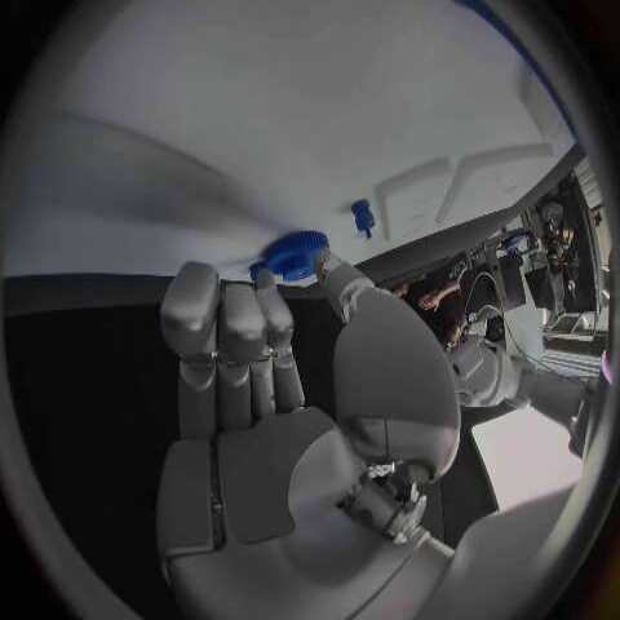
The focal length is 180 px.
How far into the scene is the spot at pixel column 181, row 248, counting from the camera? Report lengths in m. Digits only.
0.097

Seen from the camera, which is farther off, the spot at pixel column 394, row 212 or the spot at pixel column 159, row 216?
spot at pixel column 394, row 212

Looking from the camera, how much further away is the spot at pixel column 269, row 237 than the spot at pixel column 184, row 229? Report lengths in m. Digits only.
0.043

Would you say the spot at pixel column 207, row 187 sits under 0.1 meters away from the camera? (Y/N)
Y

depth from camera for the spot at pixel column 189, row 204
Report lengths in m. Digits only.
0.068

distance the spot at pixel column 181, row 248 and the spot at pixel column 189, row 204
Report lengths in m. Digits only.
0.040

